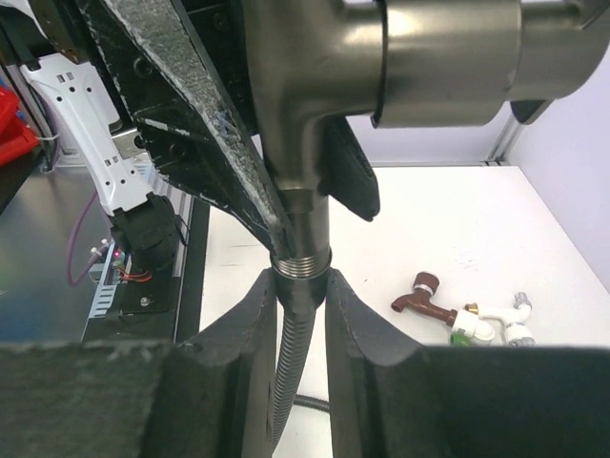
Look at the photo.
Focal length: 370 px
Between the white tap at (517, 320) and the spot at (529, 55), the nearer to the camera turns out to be the spot at (529, 55).
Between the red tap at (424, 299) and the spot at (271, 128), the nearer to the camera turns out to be the spot at (271, 128).
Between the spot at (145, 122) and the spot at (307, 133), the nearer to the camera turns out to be the spot at (307, 133).
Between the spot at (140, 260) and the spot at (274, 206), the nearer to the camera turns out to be the spot at (274, 206).
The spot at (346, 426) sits 8 cm from the camera.
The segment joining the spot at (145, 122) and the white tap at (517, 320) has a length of 61 cm.
